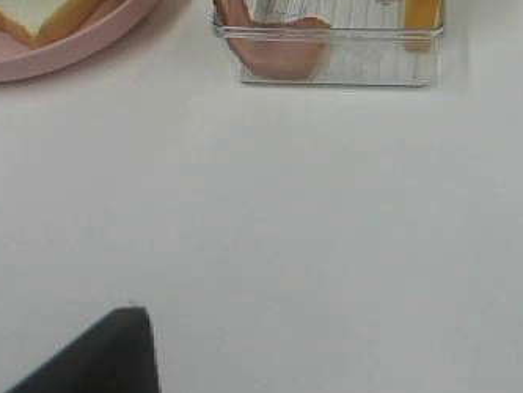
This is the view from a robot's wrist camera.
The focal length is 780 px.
Under 67 cm from my fingertips to the brown bacon strip located at <274, 58>? Answer yes or no. Answer: yes
